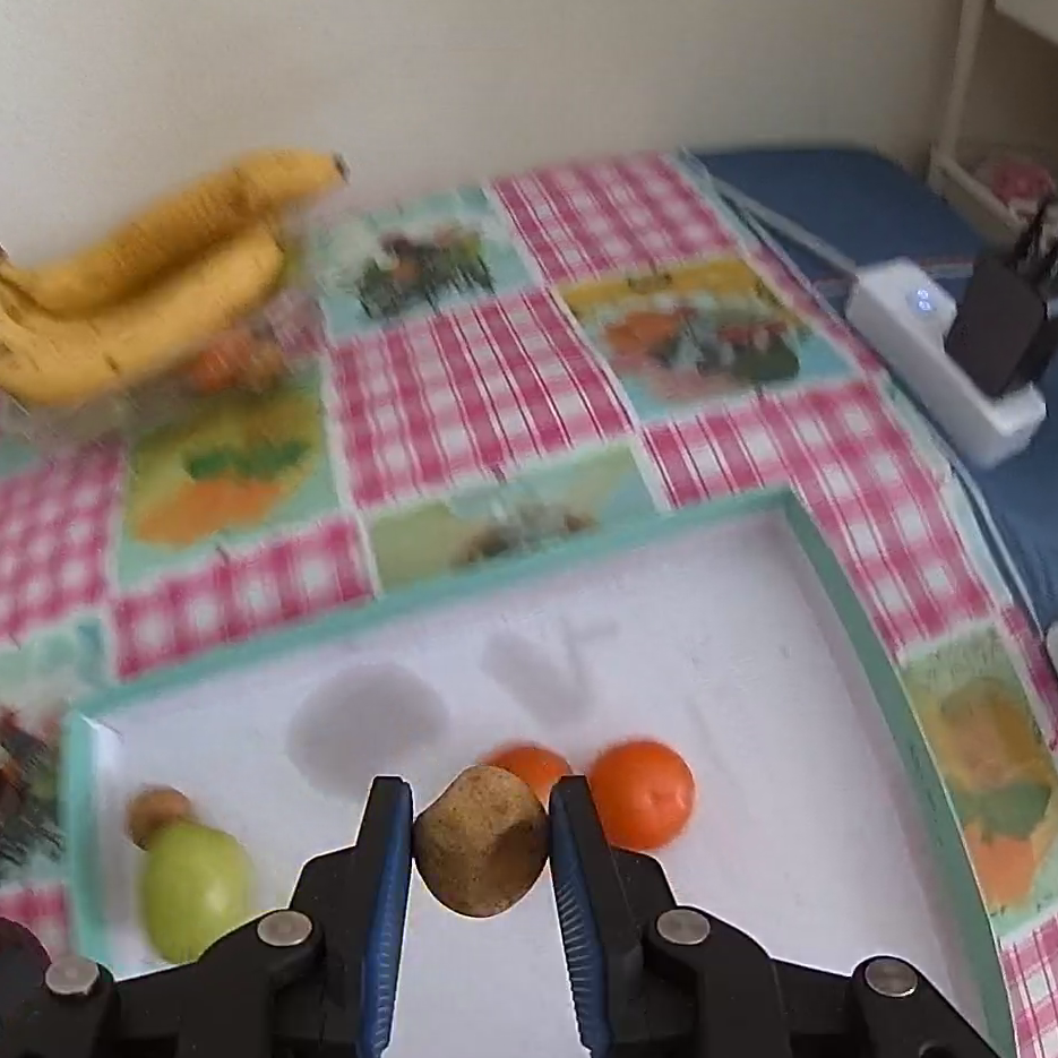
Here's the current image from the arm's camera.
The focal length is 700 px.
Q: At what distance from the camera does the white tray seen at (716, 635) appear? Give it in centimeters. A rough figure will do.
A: Approximately 24 centimeters.
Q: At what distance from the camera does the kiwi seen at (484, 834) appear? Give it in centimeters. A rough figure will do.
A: Approximately 11 centimeters.
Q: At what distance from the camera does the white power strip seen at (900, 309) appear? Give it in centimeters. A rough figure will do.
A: Approximately 27 centimeters.
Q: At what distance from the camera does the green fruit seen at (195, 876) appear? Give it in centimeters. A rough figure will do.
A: Approximately 20 centimeters.
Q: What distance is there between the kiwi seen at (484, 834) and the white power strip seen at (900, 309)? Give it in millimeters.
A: Approximately 319 millimeters.
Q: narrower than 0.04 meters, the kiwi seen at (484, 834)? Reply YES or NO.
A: YES.
